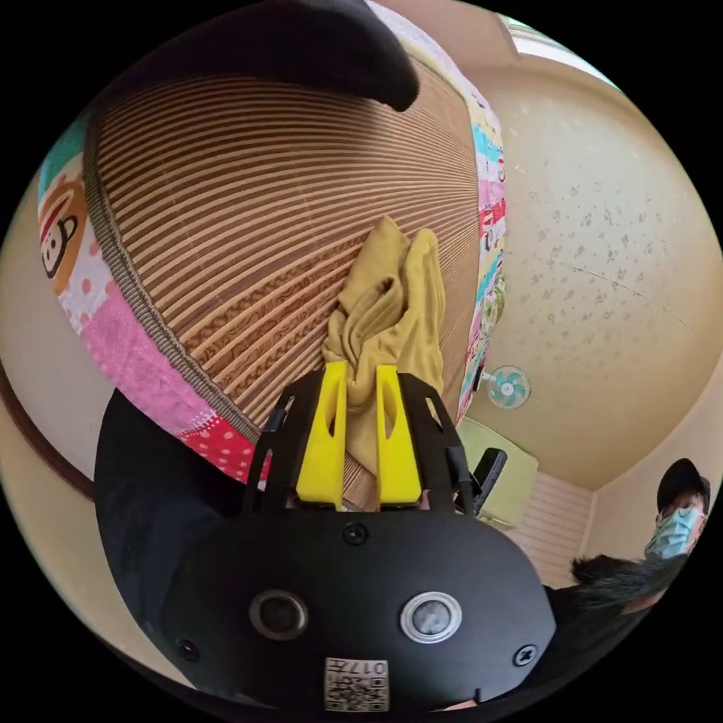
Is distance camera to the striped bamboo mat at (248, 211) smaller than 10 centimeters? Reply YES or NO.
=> NO
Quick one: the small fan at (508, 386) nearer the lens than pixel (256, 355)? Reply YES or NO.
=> NO
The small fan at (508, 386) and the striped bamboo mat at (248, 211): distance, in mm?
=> About 1982 millimeters apart.
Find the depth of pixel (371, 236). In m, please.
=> The camera is 0.231 meters from pixel (371, 236).
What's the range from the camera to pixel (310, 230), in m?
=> Approximately 0.180 meters.
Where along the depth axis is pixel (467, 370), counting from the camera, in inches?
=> It's 48.8 inches away.
